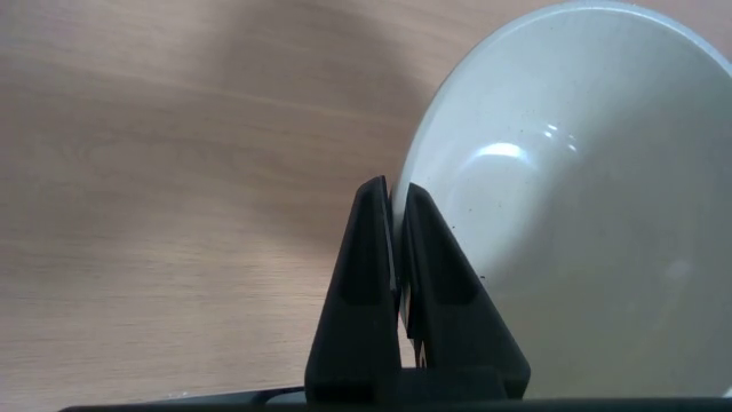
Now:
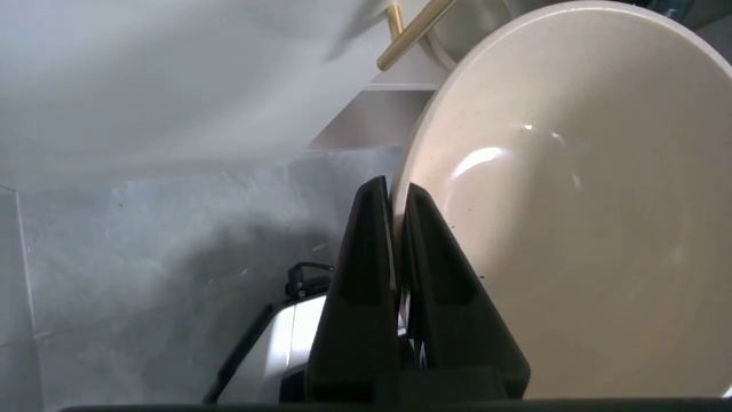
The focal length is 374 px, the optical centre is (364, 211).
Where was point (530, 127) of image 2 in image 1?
moved
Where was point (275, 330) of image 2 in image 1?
out of view
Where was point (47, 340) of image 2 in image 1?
out of view
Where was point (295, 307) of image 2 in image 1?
out of view
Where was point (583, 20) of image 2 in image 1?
moved
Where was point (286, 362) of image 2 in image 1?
out of view
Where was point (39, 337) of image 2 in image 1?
out of view
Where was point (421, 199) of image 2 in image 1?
on the gripper
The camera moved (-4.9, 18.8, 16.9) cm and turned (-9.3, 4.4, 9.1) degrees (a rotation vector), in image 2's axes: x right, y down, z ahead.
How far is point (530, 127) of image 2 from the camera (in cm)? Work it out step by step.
Match in image 1: it moved, so can't triangulate
Depth by eye ~ 15.5 cm
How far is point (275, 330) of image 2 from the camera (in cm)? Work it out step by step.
Match in image 1: out of view, so can't triangulate
Depth by eye ~ 53.2 cm
